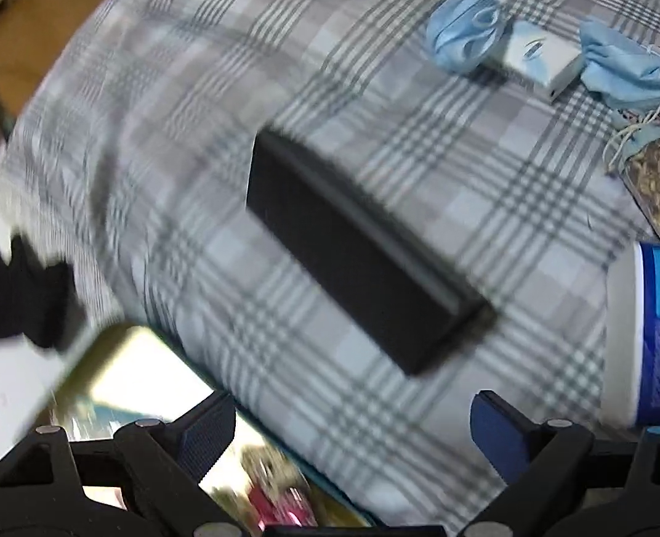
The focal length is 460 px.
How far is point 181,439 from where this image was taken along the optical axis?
0.100 m

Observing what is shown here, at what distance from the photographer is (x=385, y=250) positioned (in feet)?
0.745

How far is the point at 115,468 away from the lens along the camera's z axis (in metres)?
0.084

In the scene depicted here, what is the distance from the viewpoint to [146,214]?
0.346 m

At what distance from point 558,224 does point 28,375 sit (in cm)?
51.7

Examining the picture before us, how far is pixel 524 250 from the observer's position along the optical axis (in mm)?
267

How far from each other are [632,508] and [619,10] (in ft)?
1.557

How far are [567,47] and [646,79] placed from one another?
6.6 cm

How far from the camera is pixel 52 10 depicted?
4.888 ft

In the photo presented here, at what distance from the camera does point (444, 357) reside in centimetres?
26.0

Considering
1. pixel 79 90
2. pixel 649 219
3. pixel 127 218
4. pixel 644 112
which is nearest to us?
pixel 649 219

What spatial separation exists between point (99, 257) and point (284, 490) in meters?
0.252

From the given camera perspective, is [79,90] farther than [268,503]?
Yes

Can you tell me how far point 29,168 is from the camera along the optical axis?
0.494 metres

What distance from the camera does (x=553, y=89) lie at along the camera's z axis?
29.4 cm

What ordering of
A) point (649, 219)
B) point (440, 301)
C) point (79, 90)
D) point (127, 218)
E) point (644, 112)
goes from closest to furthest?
point (440, 301), point (649, 219), point (644, 112), point (127, 218), point (79, 90)

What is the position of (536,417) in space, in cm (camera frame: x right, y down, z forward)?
(11.7, 8.4, 23.3)

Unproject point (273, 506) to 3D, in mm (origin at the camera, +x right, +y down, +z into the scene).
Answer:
(-42, 165, 289)

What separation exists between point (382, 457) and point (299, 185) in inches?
6.55

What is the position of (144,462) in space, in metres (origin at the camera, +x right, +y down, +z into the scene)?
(-0.037, 0.037, 0.079)

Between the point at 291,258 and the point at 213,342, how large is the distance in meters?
0.085

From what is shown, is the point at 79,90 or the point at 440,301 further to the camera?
the point at 79,90

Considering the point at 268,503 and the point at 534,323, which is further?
the point at 268,503
